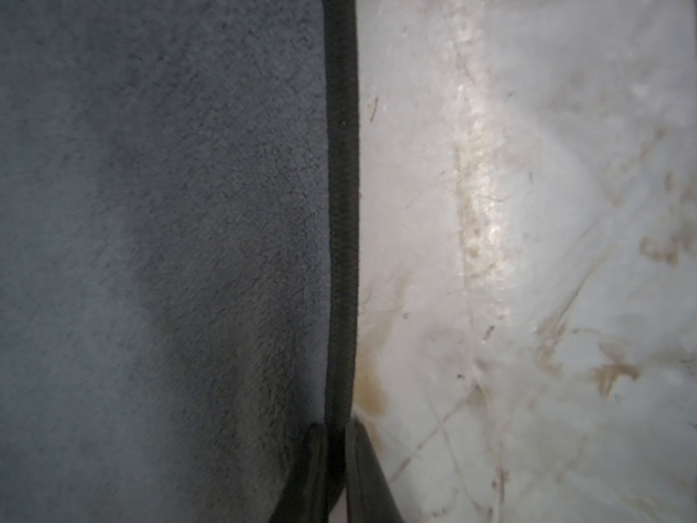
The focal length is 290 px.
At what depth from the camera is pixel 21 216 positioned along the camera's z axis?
81 mm

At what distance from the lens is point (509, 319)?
0.085 meters

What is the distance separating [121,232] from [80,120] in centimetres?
2.9

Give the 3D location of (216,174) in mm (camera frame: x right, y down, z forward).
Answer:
(-36, -22, 80)

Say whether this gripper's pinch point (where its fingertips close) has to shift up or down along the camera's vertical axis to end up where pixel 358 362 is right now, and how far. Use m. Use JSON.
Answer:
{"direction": "up", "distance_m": 0.023}

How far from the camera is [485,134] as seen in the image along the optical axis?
8.0 centimetres

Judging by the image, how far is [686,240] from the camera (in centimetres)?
7.9

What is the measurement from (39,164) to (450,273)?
4.66 inches

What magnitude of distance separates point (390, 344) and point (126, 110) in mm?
95

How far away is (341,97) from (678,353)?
4.47 inches

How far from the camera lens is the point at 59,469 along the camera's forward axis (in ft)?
0.315

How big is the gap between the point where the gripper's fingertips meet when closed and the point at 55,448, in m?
0.097

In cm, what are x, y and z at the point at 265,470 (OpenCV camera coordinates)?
(-2.7, 6.4, 9.3)

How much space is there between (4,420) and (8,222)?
6.3 cm

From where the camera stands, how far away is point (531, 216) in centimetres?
8.1

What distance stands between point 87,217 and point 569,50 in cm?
13.5

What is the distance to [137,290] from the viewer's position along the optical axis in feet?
0.276

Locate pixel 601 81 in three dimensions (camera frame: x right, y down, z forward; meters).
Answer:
(0.063, -0.042, 0.076)

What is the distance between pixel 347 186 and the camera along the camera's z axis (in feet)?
0.266

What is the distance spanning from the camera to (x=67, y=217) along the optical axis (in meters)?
0.080

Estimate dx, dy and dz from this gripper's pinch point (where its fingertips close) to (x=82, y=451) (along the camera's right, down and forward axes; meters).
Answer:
(-0.087, 0.008, 0.000)

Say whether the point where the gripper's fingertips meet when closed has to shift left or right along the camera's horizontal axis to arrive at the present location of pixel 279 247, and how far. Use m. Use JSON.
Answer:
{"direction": "left", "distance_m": 0.017}
